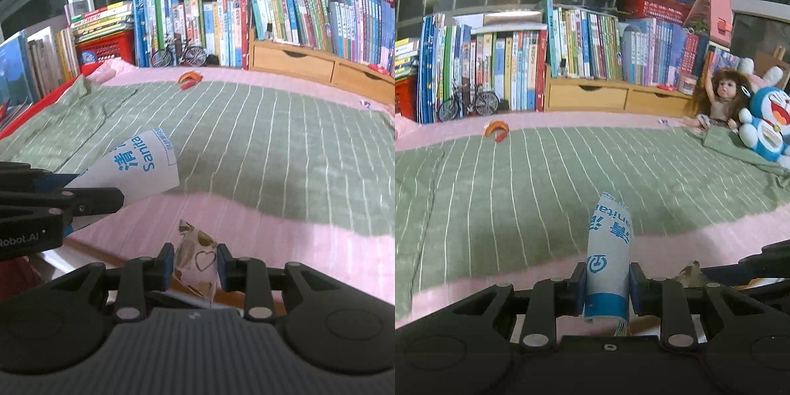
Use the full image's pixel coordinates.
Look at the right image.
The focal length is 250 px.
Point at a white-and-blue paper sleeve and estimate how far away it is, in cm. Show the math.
Position in the image: (608, 251)
Edges: (586, 262), (630, 264)
Apparent size = √((630 - 586)² + (264 - 262)²) = 44 px
Physical size ≈ 2.4 cm
Depth = focal length × physical size / apparent size = 250 × 2.4 / 44 = 13.6 cm
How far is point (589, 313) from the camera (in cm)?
11.2
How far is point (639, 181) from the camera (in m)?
0.392
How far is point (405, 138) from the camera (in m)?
0.415
